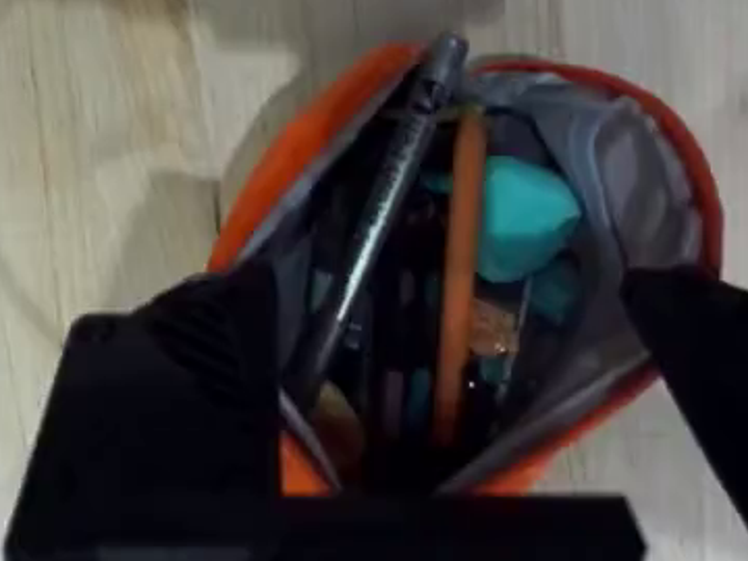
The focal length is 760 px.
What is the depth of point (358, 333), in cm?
26.4
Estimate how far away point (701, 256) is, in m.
0.202
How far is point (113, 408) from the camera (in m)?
0.119
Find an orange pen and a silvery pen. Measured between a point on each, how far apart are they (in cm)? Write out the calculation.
Orange pen: pixel (464, 264), depth ≈ 24.7 cm
Silvery pen: pixel (379, 223), depth ≈ 25.0 cm
Gap in the image plane ≈ 3.1 cm
Depth gap = 25.0 - 24.7 = 0.3 cm
Straight-line distance = sqrt(gap in the image plane^2 + depth gap^2) = sqrt(3.1^2 + 0.3^2) = 3.1 cm
